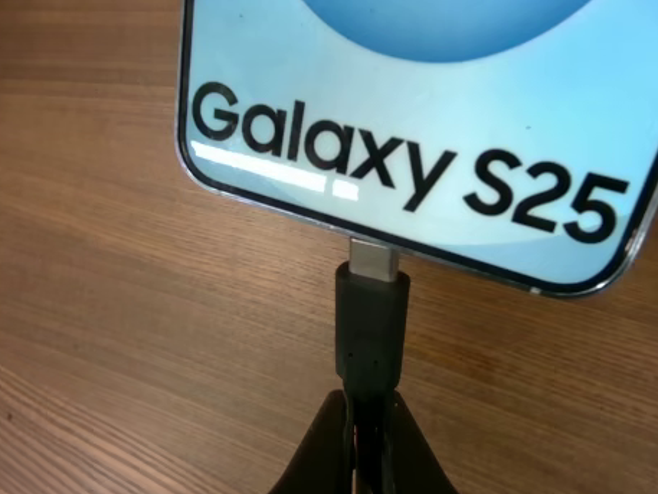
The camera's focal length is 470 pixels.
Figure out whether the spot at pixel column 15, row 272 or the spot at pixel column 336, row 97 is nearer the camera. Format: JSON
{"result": "spot at pixel column 336, row 97"}
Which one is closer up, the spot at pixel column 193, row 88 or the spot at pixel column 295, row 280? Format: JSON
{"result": "spot at pixel column 193, row 88"}
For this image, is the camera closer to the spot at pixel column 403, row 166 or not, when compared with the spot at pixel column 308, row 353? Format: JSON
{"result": true}
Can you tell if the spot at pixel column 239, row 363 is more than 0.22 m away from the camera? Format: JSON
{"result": true}
